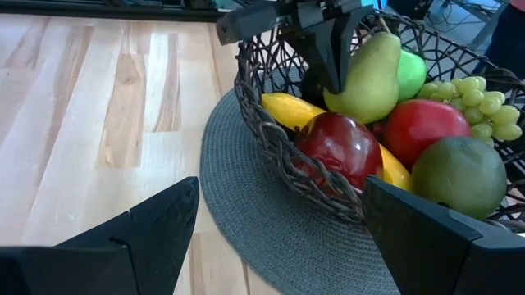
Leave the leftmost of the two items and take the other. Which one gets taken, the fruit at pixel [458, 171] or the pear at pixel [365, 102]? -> the fruit
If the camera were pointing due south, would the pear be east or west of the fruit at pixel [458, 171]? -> east
